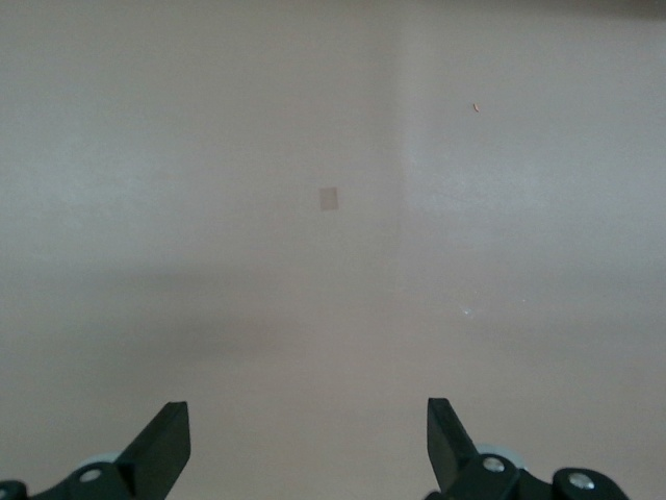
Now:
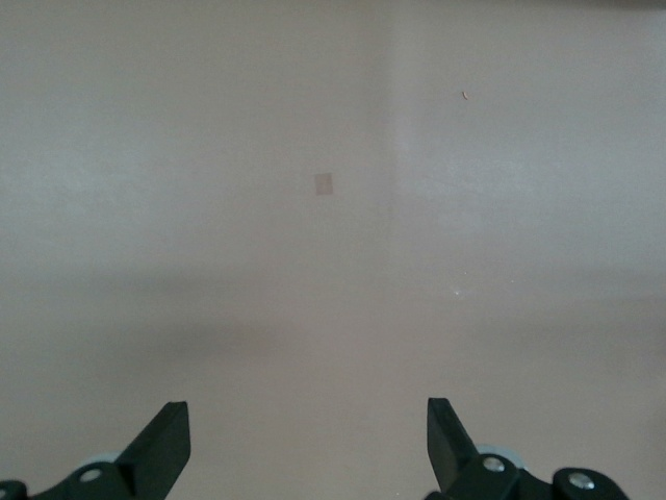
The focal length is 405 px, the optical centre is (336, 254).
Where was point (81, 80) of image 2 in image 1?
[77, 89]
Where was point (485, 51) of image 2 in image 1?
[497, 62]
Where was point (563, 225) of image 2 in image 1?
[576, 242]
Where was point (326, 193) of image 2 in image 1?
[331, 208]
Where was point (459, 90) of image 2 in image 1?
[470, 102]
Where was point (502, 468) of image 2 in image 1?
on the gripper
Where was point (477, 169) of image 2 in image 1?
[487, 184]
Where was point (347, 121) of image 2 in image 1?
[353, 133]
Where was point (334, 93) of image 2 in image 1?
[340, 104]
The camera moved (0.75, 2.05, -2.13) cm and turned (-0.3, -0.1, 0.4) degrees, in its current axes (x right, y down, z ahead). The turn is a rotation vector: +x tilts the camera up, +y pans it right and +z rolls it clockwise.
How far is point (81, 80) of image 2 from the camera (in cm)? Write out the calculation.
Match in image 1: (77, 89)
Lens distortion: small
Corrected for the turn = (77, 89) rotated by (0.3, 0.1, -0.4) degrees = (76, 89)
Disparity in y = 89 − 80 = 9 px, too small to triangulate
Estimated depth ≈ 54.0 cm
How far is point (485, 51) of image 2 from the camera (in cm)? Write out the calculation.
Match in image 1: (497, 62)
Lens distortion: small
Corrected for the turn = (497, 62) rotated by (0.3, 0.1, -0.4) degrees = (497, 58)
Disparity in x = 497 − 485 = 12 px
Pixels from centre = 497 − 336 = 161 px
Depth = (focal length × move right − pixels from centre × move ahead) / disparity = (405 × 0.75 − 161 × (-2.13)) / 12 = (303.75 − (-342.93)) / 12 = 646.68 / 12 = 53.9 cm
